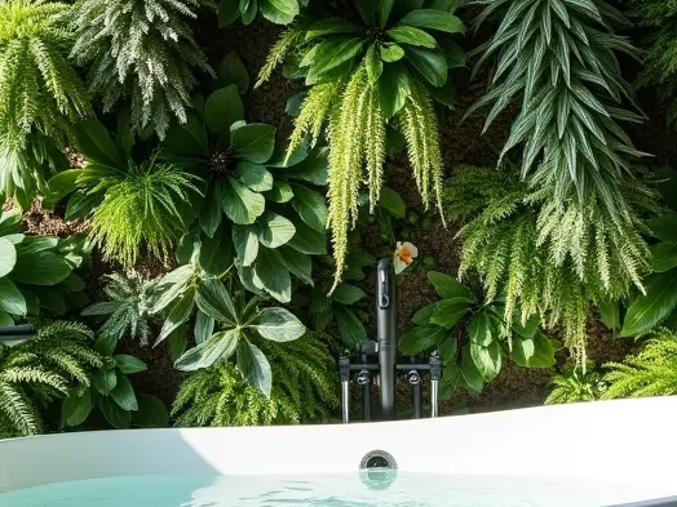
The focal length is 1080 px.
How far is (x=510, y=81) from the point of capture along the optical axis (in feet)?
9.24

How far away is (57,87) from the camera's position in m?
2.75

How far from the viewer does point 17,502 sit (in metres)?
2.40

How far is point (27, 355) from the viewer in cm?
279

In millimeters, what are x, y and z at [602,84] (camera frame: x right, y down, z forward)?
(670, -429, 2727)

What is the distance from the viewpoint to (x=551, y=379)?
10.0ft

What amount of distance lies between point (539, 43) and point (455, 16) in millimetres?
269

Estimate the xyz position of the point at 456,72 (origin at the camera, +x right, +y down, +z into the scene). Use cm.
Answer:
(33, -51, 303)

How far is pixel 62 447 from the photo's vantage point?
8.38 feet

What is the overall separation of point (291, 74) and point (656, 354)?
4.07ft

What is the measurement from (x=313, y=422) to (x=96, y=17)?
1.22 meters

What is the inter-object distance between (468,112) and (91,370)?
1.21 m

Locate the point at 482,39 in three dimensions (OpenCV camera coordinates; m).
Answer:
(0.40, -0.60, 3.03)

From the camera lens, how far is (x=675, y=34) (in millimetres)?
2844

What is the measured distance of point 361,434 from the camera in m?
2.67

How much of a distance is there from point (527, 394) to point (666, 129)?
33.7 inches

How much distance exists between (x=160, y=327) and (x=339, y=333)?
493 mm

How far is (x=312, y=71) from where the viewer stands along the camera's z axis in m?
2.85
